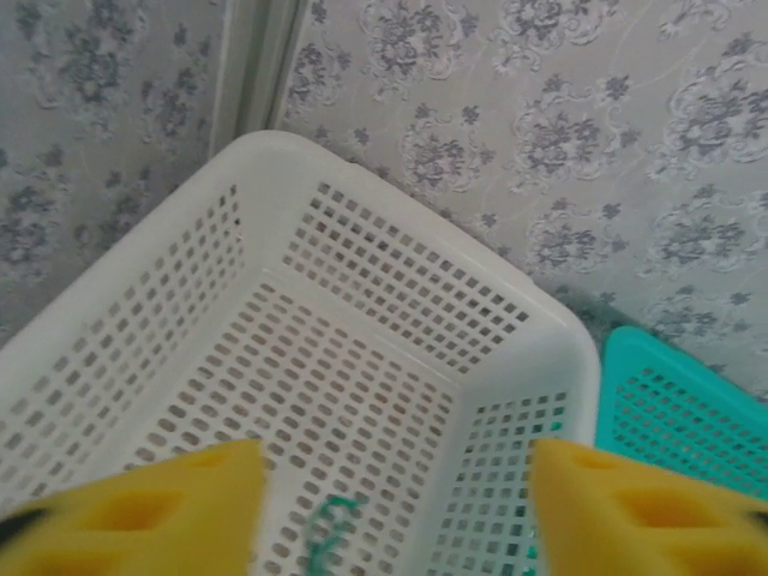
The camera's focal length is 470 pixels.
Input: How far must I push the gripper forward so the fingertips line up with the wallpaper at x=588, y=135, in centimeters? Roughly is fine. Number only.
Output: 23
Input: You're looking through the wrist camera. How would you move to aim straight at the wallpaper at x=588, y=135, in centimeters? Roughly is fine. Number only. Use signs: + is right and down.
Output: (+12, -3)
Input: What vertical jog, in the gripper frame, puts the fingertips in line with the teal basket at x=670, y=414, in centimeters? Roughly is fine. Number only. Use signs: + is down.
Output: +17
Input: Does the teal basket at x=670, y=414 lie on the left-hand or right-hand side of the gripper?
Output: right
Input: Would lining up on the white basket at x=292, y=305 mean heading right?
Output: No.
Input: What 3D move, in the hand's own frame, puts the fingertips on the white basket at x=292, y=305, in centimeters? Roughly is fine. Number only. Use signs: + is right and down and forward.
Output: (-8, +9, +24)
